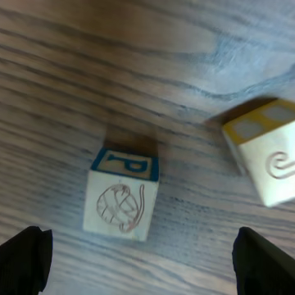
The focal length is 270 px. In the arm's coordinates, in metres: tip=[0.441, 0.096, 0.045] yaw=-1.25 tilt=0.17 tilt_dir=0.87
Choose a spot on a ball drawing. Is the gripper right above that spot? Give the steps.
Ball drawing: at (122, 197)
Going straight down, the gripper lands at: (134, 214)
Offset right in the image ~ -0.006 m
Offset up in the image ~ 0.007 m
Image right, in the arm's axes = (cos(yaw), sin(yaw)) = (cos(-1.25), sin(-1.25)) = (0.315, -0.949)
Image up, in the arm's axes = (-sin(yaw), cos(yaw)) = (0.949, 0.315)
Move = offset right * image right + offset up * image up = -0.006 * (0.315, -0.949) + 0.007 * (0.949, 0.315) = (0.005, 0.008) m
Goal = tip + move = (0.441, 0.096) + (0.005, 0.008) = (0.446, 0.104) m
Length of the move = sqrt(0.005**2 + 0.008**2) = 0.009 m
Lined up (within 0.02 m)? 0.009 < 0.02, so yes
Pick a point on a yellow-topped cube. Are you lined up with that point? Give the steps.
Yellow-topped cube: at (281, 155)
Going straight down, the gripper lands at: (134, 214)
Offset right in the image ~ 0.055 m
Offset up in the image ~ 0.028 m
Image right, in the arm's axes = (cos(yaw), sin(yaw)) = (cos(-1.25), sin(-1.25)) = (0.315, -0.949)
Image up, in the arm's axes = (-sin(yaw), cos(yaw)) = (0.949, 0.315)
Move = offset right * image right + offset up * image up = 0.055 * (0.315, -0.949) + 0.028 * (0.949, 0.315) = (0.044, -0.043) m
Goal = tip + move = (0.441, 0.096) + (0.044, -0.043) = (0.485, 0.053) m
Length of the move = sqrt(0.044**2 + (-0.043)**2) = 0.062 m
Lined up (within 0.02 m)? 0.062 >= 0.02, so no
